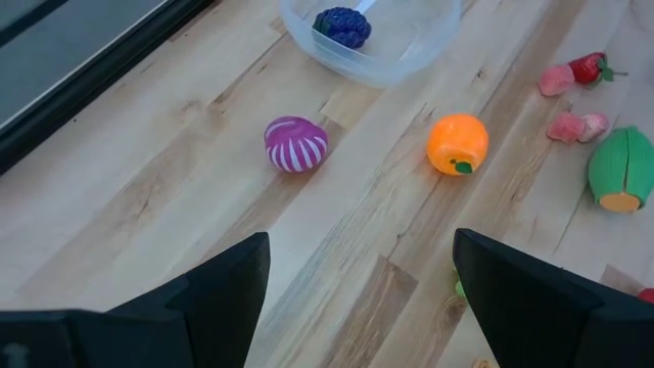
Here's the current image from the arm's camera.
[request] The arm nudges the ball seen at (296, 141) directly toward the red strawberry seen at (591, 70). In which image direction does the ball move, right or left?
[reply] right
[request] Suppose the red strawberry seen at (591, 70) gets towed away from the ball. Which side of the red strawberry seen at (591, 70) is at the back, right or left?
[reply] left
[request] With y measured upward from the image's bottom edge, which of the red strawberry seen at (591, 70) or the ball comes first when sorting by y descending?
[reply] the red strawberry
